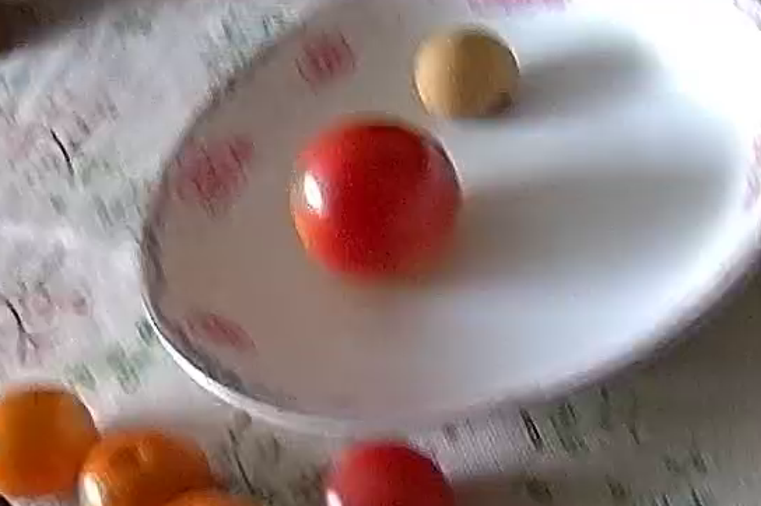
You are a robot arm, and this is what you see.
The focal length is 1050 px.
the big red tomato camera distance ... 25.5cm
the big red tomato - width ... 4.2cm
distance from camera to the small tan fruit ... 29.3cm
